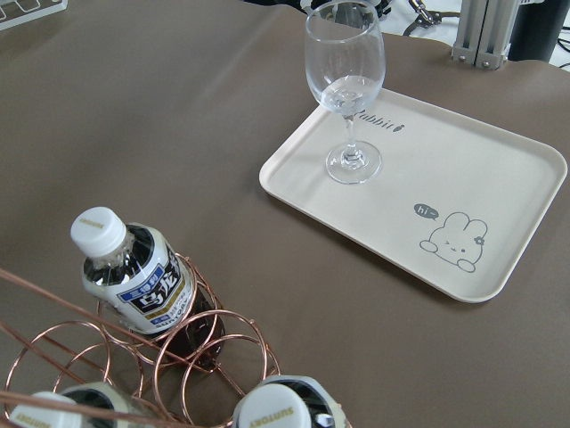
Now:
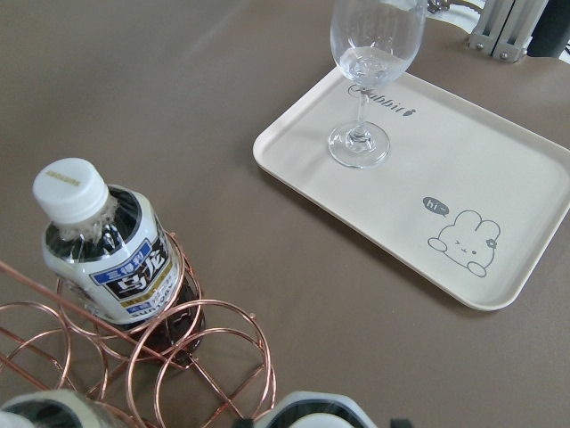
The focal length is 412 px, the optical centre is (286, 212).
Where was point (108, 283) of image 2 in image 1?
[132, 301]
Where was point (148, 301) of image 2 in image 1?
[167, 314]
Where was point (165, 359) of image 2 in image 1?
[188, 363]
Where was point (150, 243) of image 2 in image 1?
[163, 267]
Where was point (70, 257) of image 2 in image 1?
[101, 281]
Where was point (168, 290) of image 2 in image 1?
[184, 304]
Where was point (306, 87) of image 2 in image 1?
[305, 116]
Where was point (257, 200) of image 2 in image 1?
[266, 221]
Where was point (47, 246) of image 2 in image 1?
[85, 275]
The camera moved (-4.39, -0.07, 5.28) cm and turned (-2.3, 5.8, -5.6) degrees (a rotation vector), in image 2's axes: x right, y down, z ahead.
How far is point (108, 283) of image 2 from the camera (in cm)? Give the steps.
Match in image 1: (132, 301)
Lens distortion: small
Corrected for the turn = (132, 301) rotated by (2.3, -5.8, 5.6) degrees = (76, 269)
Disparity in x = 76 - 108 = -32 px
Pixels from centre = 76 - 286 = -210 px
Depth = (focal length × move right - pixels from centre × move ahead) / disparity = (412 × (-4.39) - (-210) × 5.28) / (-32) = (-1808.68 - (-1108.8)) / (-32) = -699.88 / (-32) = 21.9 cm
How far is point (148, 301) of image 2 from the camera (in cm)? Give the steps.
Match in image 1: (167, 314)
Lens distortion: small
Corrected for the turn = (167, 314) rotated by (2.3, -5.8, 5.6) degrees = (113, 286)
Disparity in x = 113 - 148 = -35 px
Pixels from centre = 113 - 286 = -173 px
Depth = (focal length × move right - pixels from centre × move ahead) / disparity = (412 × (-4.39) - (-173) × 5.28) / (-35) = (-1808.68 - (-913.44)) / (-35) = -895.24 / (-35) = 25.6 cm
